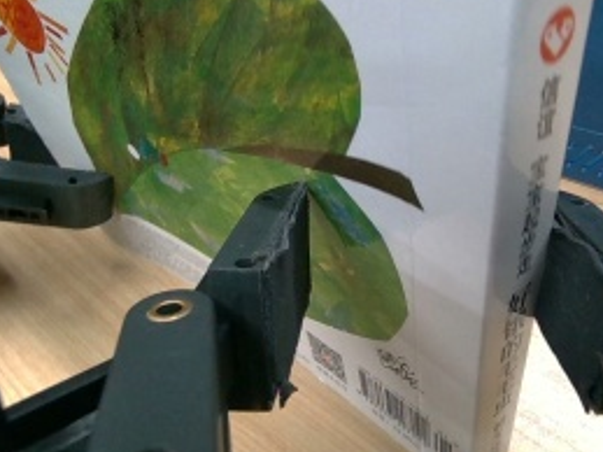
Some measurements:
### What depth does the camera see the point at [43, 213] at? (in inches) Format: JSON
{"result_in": 7.4}

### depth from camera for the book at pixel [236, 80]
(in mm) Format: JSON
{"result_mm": 94}

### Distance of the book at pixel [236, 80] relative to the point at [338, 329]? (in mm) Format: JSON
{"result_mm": 66}

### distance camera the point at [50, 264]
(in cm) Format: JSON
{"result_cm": 25.1}

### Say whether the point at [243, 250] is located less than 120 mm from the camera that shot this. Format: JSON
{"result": true}

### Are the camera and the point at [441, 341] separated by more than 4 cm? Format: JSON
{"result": true}

